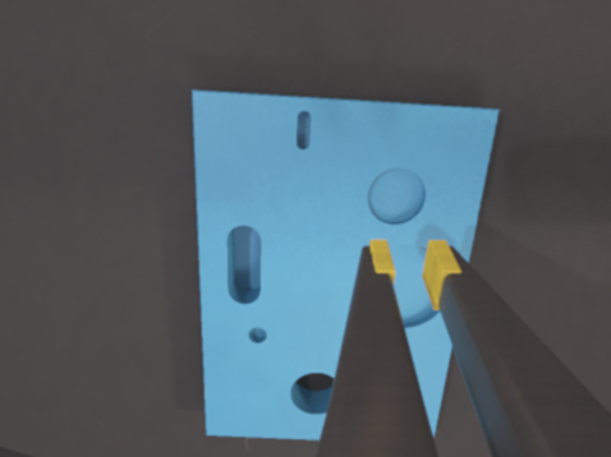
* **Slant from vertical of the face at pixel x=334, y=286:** 90°
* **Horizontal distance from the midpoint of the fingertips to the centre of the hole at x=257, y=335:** 0.079 m
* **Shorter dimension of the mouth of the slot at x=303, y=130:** 0.005 m
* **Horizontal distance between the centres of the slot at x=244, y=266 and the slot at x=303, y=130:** 0.063 m
